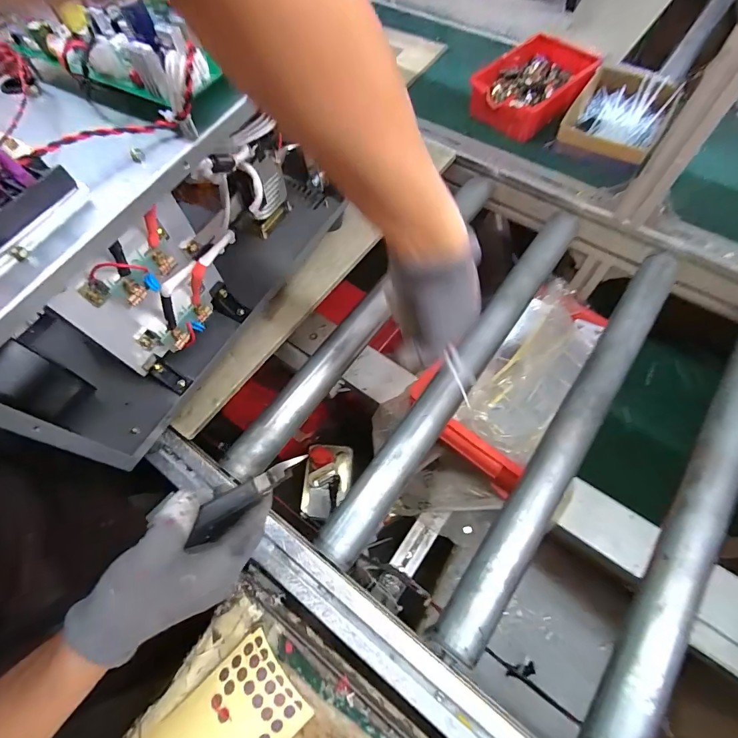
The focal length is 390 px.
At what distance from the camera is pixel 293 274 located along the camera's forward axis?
0.554 meters

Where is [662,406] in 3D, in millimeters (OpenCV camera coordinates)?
(926, 117, 1245)

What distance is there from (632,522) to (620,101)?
2.239ft

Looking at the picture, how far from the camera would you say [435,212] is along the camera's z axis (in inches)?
9.91

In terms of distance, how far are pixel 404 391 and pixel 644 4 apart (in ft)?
3.286

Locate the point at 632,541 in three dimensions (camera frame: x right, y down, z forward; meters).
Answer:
(0.396, 0.260, 0.593)

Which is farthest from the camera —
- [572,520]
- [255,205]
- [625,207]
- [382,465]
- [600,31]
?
[600,31]

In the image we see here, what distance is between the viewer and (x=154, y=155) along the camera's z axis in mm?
309

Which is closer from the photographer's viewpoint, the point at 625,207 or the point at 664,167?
the point at 664,167

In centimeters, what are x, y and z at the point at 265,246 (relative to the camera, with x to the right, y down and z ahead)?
(-14.2, -16.9, 54.4)

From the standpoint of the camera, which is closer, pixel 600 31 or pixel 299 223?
pixel 299 223

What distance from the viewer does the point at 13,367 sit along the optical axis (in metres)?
0.310

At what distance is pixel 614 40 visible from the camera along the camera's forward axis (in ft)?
2.673

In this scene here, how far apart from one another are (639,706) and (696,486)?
0.730 ft

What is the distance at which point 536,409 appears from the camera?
0.650 metres

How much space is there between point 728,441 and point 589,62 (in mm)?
630

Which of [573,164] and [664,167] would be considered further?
[573,164]

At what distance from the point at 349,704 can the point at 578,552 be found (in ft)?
2.620

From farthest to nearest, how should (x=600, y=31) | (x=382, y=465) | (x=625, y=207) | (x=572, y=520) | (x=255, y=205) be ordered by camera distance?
1. (x=600, y=31)
2. (x=572, y=520)
3. (x=625, y=207)
4. (x=382, y=465)
5. (x=255, y=205)

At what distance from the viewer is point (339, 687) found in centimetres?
33.7

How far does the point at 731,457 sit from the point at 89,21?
0.759m

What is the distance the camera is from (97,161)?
29.8cm

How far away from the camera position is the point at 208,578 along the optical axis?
278 millimetres
